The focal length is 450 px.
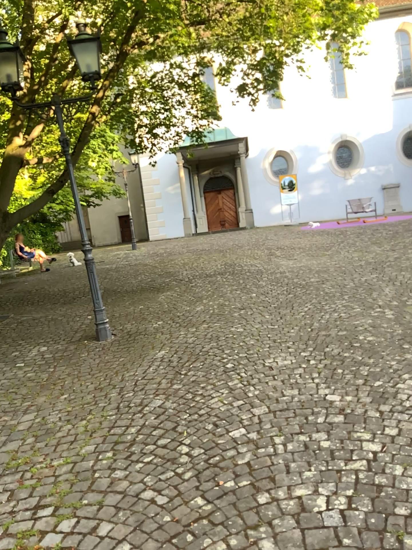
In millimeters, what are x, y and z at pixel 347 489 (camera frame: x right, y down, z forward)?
(625, 967, 1988)

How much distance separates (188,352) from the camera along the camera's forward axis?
443cm

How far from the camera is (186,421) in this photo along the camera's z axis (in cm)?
293

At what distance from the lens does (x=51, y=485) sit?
7.97 feet

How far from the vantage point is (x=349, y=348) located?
3.77 metres

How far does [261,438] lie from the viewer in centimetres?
254

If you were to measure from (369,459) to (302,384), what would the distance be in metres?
1.03

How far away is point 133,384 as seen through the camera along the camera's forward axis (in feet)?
12.5

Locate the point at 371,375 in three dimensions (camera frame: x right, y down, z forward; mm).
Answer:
(1147, 738, 3131)

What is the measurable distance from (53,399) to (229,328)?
201 centimetres

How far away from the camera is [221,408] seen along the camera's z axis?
3.04 metres

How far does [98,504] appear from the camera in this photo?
219 centimetres

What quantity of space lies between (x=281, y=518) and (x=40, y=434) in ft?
6.18

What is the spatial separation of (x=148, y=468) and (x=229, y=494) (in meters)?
0.54

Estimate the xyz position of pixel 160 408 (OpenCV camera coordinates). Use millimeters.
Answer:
(-311, 981, 3199)

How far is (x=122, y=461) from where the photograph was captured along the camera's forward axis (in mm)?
2543
